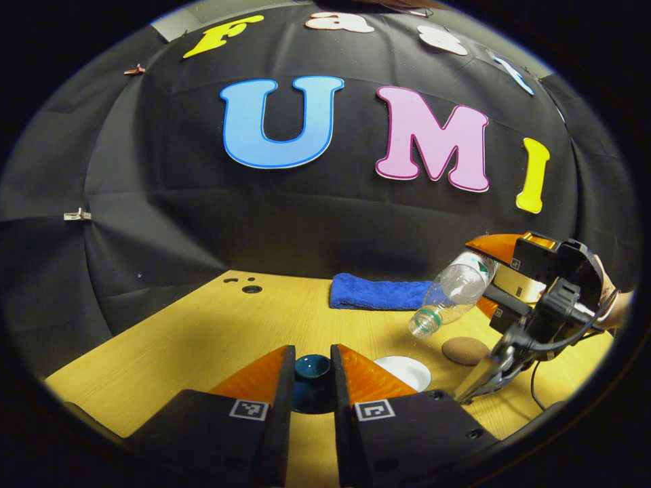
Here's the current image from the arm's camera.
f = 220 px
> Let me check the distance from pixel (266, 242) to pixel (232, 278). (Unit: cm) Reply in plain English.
From pixel (266, 242) to pixel (232, 278) it is 16.8 cm.
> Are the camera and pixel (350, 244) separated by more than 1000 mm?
Nope.
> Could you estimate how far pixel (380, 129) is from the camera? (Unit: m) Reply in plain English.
Relative to the camera, pixel (380, 129) sits at a depth of 0.463 m.
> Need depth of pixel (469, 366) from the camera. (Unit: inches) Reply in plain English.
The estimated depth of pixel (469, 366) from the camera is 9.0 in.
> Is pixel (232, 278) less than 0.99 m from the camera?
Yep.
